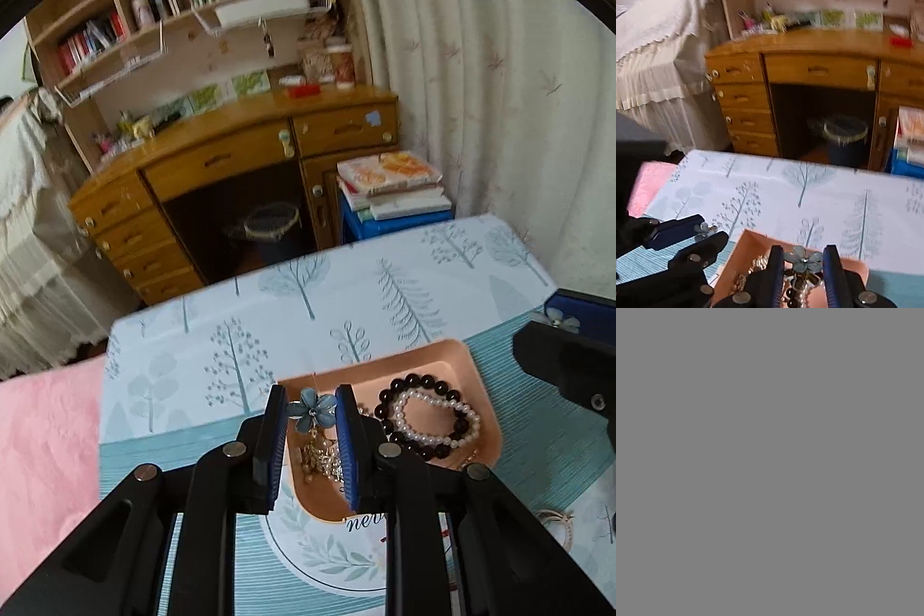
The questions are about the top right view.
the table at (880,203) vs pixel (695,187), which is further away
pixel (695,187)
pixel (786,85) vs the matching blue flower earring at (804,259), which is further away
pixel (786,85)
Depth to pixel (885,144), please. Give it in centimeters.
100.5
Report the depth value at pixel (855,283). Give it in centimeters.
7.9
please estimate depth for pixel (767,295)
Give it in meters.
0.077
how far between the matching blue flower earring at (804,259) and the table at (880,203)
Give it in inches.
11.5
